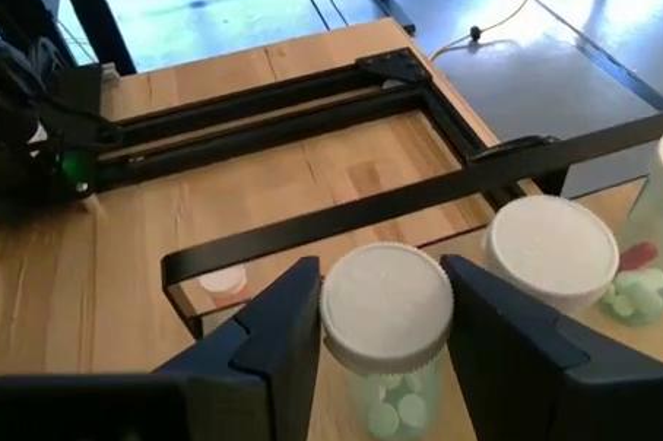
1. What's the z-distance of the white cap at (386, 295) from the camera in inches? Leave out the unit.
3.6
